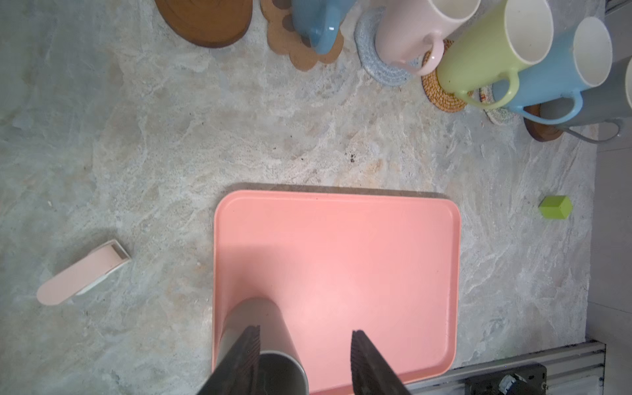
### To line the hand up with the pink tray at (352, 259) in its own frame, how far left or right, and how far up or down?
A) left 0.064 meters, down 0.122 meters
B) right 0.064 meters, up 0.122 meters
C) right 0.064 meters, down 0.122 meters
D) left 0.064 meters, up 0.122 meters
C

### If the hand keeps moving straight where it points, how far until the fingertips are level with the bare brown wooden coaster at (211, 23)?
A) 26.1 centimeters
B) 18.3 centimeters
A

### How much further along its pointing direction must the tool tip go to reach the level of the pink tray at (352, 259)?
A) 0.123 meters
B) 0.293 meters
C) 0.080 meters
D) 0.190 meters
D

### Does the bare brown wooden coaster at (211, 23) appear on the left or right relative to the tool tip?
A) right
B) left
B

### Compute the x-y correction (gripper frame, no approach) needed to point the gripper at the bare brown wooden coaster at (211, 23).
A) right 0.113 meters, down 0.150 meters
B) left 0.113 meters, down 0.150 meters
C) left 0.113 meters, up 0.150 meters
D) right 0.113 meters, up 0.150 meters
C

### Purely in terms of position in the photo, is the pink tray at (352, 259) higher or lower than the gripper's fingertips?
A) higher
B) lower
A

